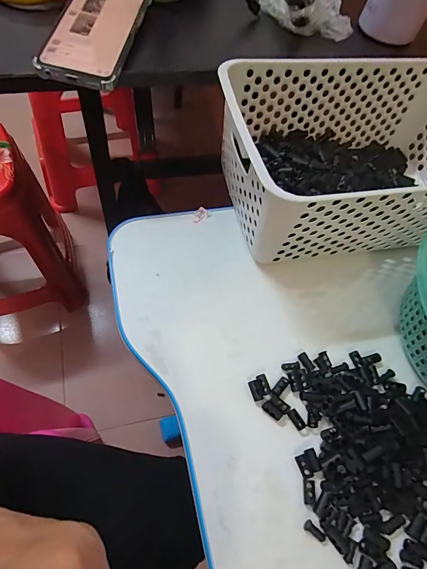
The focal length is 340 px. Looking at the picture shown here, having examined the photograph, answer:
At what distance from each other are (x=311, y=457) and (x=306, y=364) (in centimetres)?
8.0

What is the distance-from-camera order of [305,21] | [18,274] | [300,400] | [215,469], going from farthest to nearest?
[18,274]
[305,21]
[300,400]
[215,469]

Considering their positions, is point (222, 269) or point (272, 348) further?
point (222, 269)

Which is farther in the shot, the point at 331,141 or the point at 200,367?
the point at 331,141

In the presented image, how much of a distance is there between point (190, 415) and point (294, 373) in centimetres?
10.4

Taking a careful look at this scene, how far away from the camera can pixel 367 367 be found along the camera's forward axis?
1.064ft

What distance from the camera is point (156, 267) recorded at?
356 millimetres

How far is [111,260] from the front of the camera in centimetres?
35.0

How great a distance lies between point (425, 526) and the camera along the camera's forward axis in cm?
25.9

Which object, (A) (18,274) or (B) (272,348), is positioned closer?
(B) (272,348)

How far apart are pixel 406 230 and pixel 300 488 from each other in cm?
27.7

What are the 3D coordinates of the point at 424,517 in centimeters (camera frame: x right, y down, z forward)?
(16.7, 18.6, 26.3)

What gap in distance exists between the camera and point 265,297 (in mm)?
355

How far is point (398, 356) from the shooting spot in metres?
0.337

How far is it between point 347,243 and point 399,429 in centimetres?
18.6

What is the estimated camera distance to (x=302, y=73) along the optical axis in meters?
0.405

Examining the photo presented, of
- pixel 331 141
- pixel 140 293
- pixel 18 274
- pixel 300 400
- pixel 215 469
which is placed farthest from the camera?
pixel 18 274

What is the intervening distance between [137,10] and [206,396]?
0.413m

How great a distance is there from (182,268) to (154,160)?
0.324 metres

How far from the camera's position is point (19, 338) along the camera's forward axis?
3.019ft

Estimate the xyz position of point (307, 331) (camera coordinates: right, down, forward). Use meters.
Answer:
(0.093, 0.049, 0.338)

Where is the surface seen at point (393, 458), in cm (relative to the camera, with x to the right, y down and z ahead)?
(14.6, 14.3, 27.2)

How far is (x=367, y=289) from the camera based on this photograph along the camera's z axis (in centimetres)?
38.1
